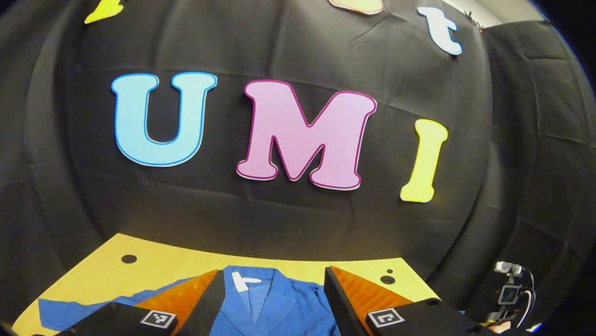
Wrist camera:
the spot at (193, 211) depth:
0.633 m.
the spot at (101, 60) depth (from camera):
0.453 m.
distance camera to the spot at (104, 93):
0.490 m.
distance from the spot at (101, 60) to the spot at (104, 183):
0.508 m.
d(the spot at (104, 93), the spot at (118, 154)):
0.249 m.
the spot at (118, 154) z-depth:
0.546 m.
